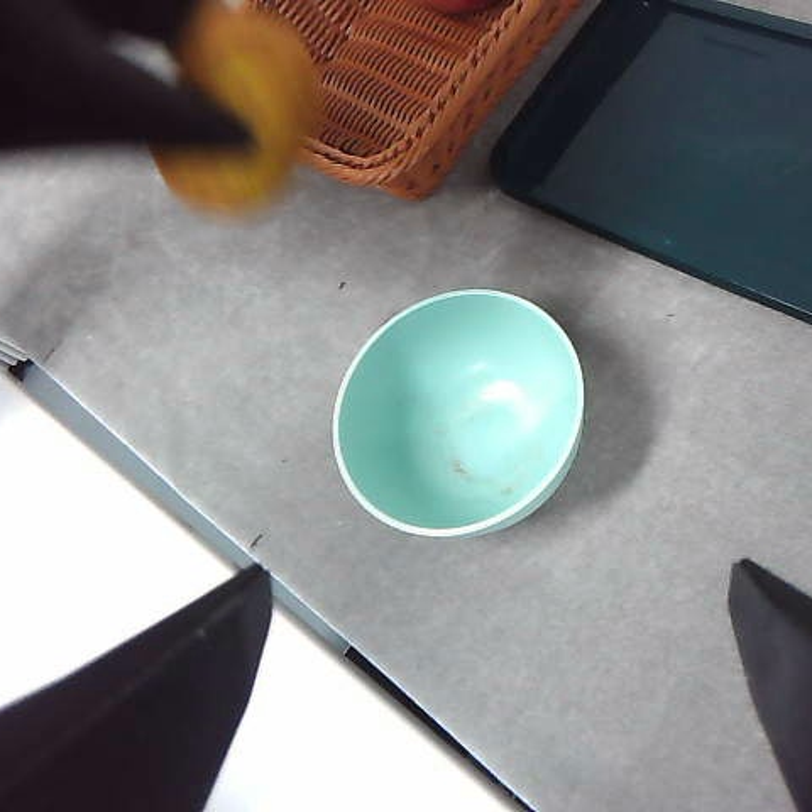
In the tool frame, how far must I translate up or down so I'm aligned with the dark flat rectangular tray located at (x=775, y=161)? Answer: Up 4.5 centimeters.
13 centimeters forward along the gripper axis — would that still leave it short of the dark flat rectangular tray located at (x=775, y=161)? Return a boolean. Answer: True
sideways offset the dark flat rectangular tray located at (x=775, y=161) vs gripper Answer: Right 14.4 centimeters.
